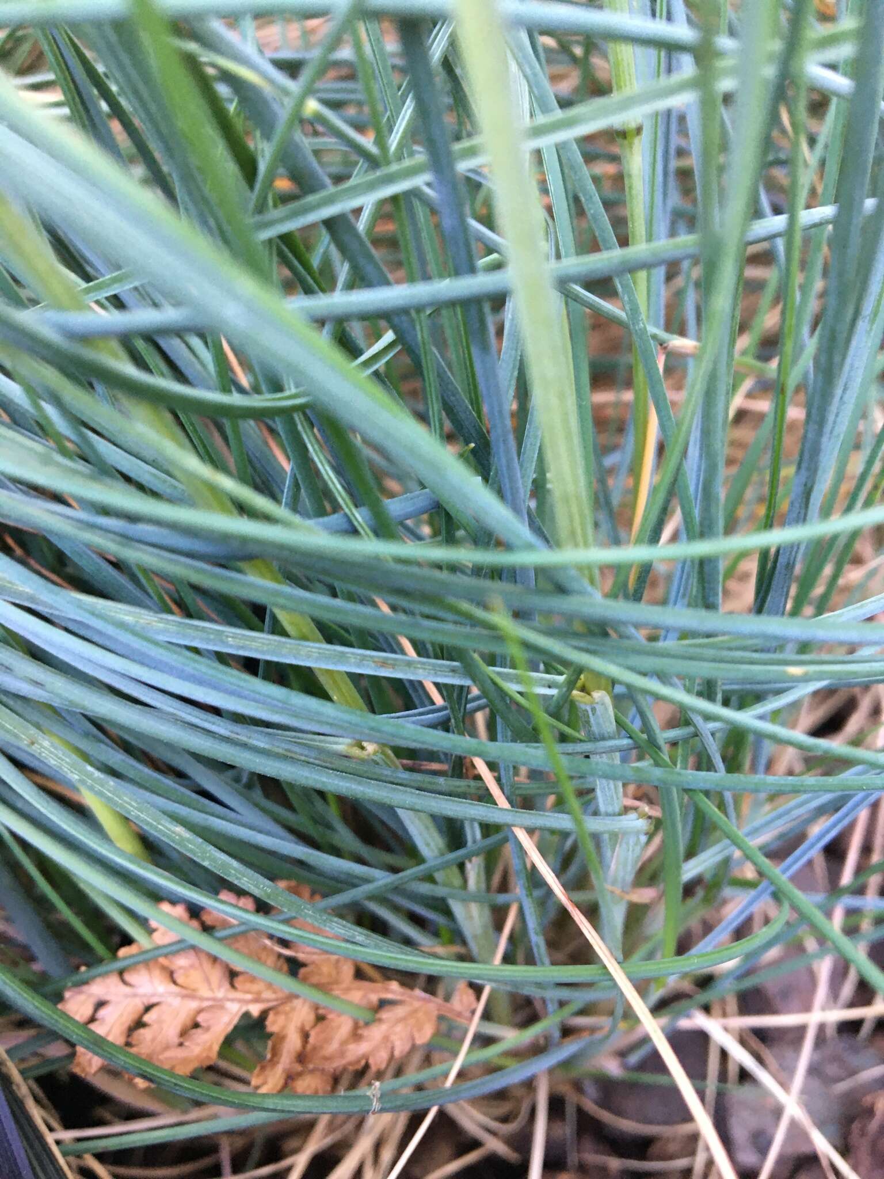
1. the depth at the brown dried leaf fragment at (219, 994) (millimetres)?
It's about 125 millimetres away.
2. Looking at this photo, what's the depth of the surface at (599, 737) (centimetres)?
The depth is 10.4 centimetres.
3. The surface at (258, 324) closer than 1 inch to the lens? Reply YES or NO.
NO
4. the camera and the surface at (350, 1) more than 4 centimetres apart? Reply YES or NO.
YES
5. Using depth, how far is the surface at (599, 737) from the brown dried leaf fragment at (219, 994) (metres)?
About 0.062 metres apart.
